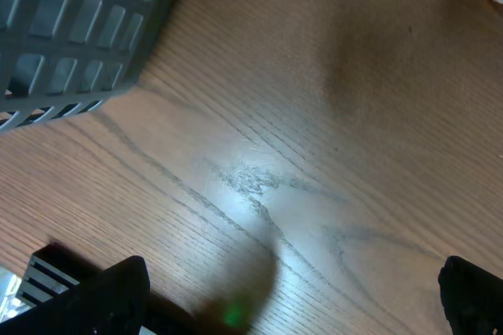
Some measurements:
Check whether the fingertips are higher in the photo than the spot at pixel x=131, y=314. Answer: yes
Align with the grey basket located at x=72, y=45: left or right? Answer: left
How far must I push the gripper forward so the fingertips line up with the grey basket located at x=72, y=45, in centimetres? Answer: 9.8
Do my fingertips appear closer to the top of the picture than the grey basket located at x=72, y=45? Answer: no
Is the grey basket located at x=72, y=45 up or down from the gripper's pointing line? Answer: up
